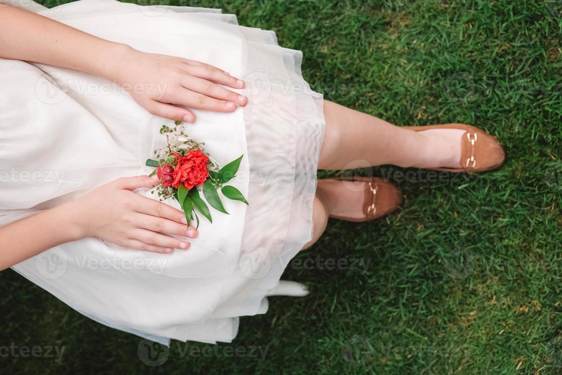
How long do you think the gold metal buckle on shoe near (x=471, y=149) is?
That's around 5.1 centimeters.

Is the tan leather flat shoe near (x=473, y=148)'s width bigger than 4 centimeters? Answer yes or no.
Yes.

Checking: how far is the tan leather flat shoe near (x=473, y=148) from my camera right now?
Around 91.7 centimeters.

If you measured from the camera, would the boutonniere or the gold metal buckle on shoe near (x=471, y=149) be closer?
The boutonniere, by the look of it.

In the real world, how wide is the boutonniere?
The boutonniere: about 11.5 centimeters.

